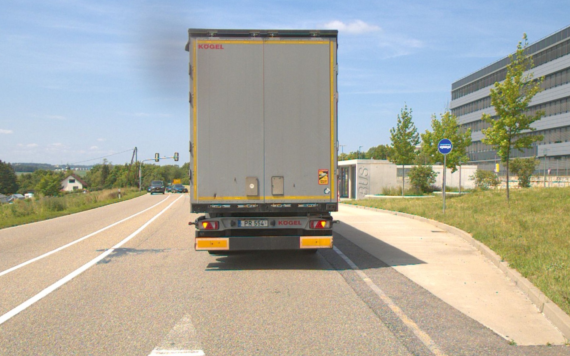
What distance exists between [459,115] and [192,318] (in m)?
30.3

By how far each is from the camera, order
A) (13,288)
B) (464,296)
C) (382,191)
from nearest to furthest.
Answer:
(464,296) < (13,288) < (382,191)

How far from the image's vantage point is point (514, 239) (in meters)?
13.4

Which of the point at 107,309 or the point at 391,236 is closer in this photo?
the point at 107,309

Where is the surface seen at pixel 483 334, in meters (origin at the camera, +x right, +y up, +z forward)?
(2.03, -1.53, 6.41)

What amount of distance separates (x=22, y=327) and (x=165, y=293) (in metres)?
2.35

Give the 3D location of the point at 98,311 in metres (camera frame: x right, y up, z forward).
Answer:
(-2.20, -1.50, 7.38)

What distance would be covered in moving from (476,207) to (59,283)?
19266mm

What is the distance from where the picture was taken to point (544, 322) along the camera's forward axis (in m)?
6.91

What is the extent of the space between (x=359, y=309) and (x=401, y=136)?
3694cm

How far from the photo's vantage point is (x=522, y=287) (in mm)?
9015

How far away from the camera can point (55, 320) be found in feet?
22.8

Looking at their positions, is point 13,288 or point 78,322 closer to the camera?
point 78,322

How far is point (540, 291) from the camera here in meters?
8.04

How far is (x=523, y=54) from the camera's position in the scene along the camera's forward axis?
2525 cm

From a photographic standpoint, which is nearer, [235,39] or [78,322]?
[78,322]

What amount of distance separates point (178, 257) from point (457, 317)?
6.96 meters

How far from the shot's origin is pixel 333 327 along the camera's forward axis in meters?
6.71

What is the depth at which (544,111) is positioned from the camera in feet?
85.2

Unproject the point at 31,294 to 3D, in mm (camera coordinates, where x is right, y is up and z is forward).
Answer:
(-3482, -1527, 8611)

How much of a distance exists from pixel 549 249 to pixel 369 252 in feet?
12.0

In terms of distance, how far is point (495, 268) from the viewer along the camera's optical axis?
11246mm

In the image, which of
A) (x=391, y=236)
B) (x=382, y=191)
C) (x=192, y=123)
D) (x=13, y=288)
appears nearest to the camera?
(x=13, y=288)
